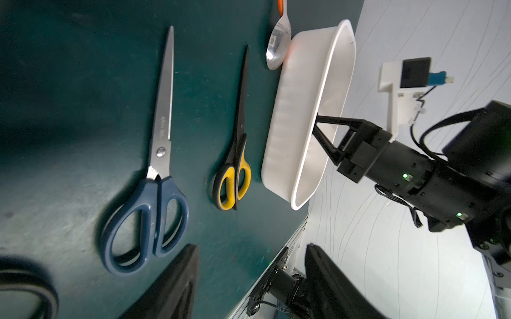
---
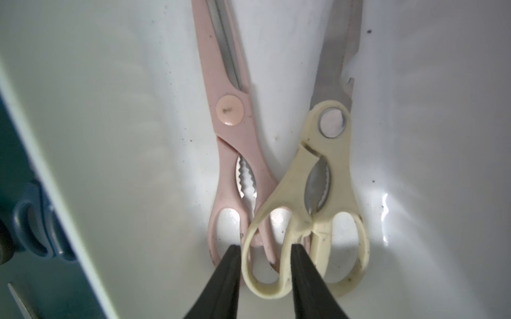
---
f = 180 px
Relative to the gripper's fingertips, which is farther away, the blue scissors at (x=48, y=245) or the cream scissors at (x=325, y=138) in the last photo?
the blue scissors

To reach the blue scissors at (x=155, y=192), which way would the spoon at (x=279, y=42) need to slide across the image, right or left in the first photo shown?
left

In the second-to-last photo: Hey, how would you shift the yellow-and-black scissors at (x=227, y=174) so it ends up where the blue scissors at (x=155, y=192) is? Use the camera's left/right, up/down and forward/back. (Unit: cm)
left by 4.4 cm / down by 0.5 cm / back by 6.7 cm

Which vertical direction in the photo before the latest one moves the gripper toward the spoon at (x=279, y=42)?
up

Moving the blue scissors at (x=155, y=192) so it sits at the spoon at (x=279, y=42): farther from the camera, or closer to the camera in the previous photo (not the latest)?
farther

